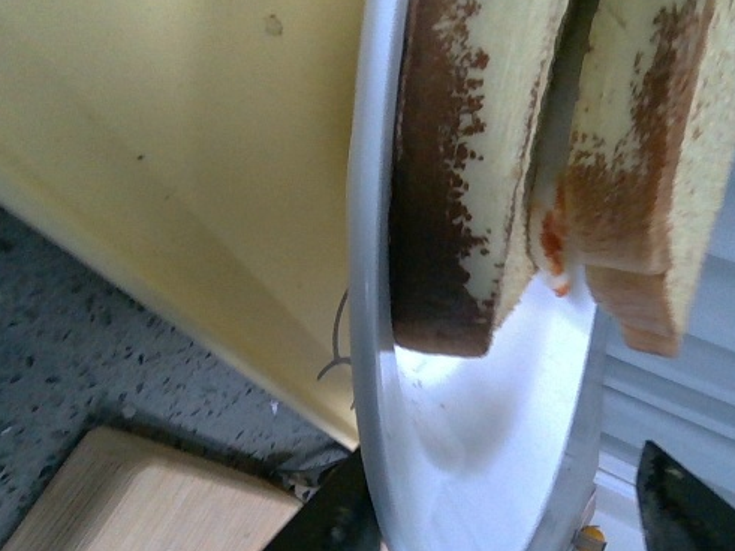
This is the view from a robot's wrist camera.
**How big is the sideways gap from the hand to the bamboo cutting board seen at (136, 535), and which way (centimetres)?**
left 6.9

